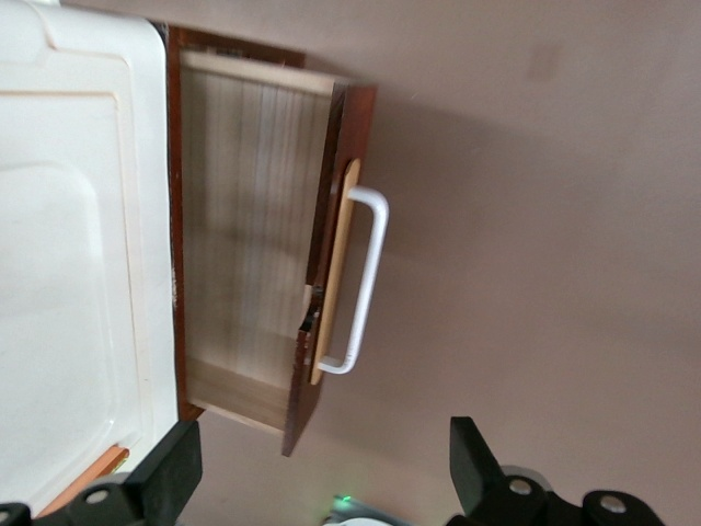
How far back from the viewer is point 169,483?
0.400 feet

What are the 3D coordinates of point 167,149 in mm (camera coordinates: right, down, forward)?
(-127, -81, 287)

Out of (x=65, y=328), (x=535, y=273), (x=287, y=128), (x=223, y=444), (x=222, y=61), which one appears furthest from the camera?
(x=223, y=444)

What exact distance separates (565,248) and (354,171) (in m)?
0.250

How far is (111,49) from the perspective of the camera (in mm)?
229

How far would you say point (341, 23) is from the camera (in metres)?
0.409

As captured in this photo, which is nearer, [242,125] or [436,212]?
[242,125]

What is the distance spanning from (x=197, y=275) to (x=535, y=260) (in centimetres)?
33.9

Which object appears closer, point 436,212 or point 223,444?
point 436,212

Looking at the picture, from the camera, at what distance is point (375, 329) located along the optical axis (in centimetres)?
54.0

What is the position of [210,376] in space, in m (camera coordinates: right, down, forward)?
(-0.154, 0.115, 0.455)

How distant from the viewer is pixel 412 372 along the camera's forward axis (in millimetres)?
548

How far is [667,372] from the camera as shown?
446 mm

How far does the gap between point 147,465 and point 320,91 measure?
0.259 m

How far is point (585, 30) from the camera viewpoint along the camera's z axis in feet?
1.160

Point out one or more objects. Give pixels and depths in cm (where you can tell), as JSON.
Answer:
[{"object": "handle", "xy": [367, 279]}, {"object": "white cabinet", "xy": [55, 274], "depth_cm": 23.2}]

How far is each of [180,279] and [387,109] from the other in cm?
25.8

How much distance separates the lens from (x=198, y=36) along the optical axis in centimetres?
28.3
